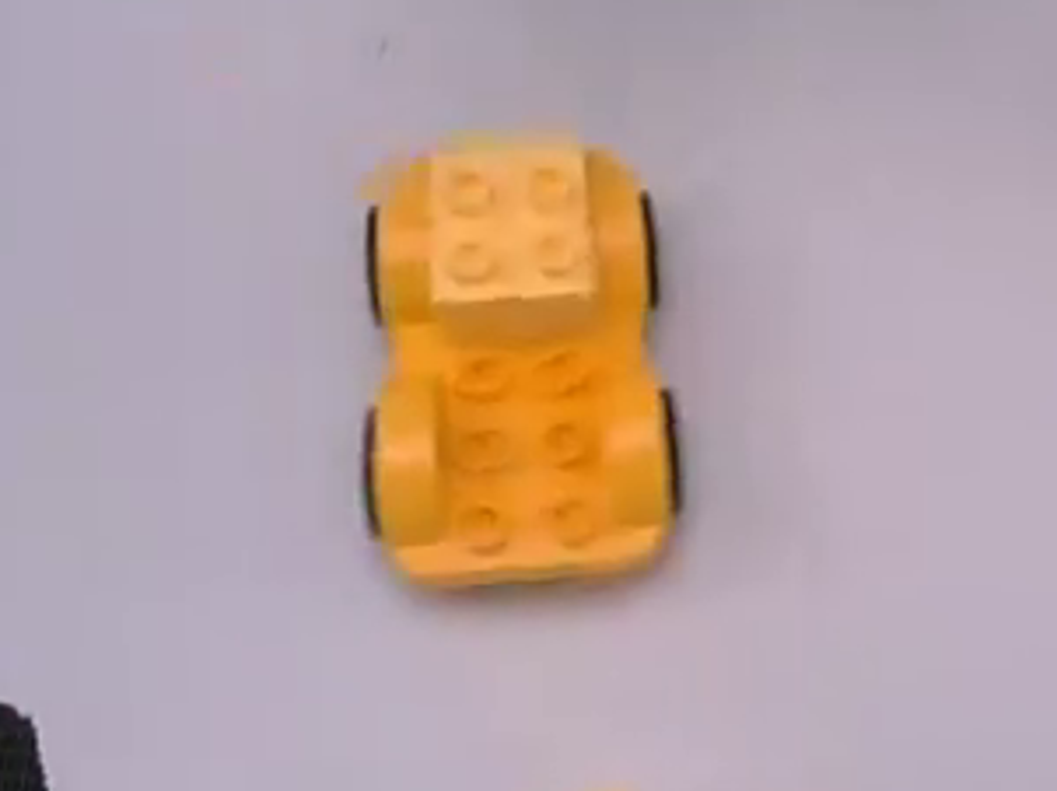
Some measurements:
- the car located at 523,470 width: 5 centimetres.
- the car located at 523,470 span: 9 centimetres.
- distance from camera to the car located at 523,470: 27 centimetres.
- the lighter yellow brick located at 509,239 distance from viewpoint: 27 centimetres.
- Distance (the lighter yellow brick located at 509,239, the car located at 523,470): 5 centimetres.
